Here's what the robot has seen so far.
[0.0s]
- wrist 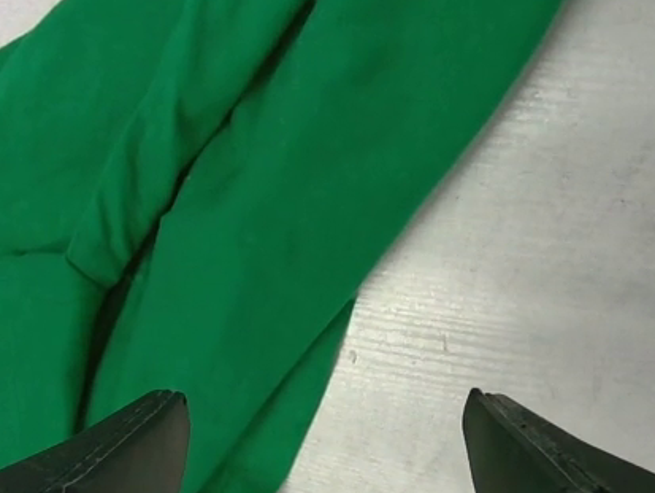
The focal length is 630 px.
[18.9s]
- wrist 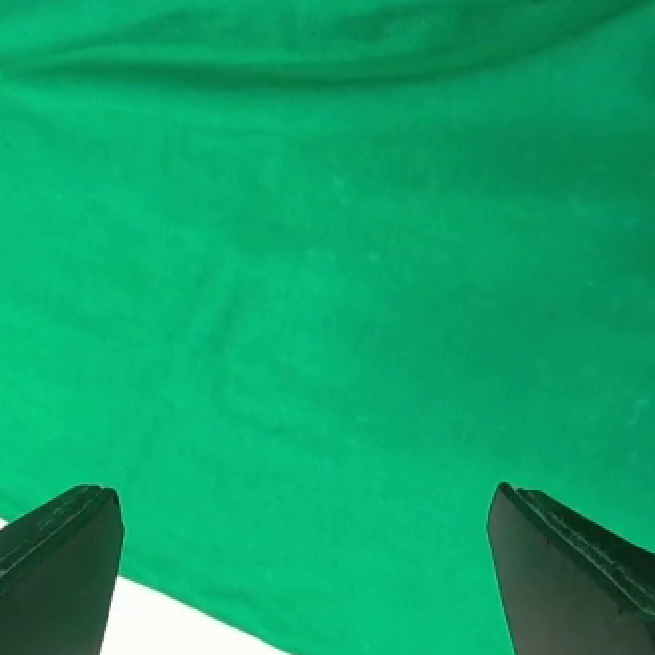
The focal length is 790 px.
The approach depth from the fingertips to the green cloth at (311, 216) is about 0.095 meters.
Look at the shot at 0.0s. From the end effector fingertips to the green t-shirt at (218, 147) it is 0.132 meters.
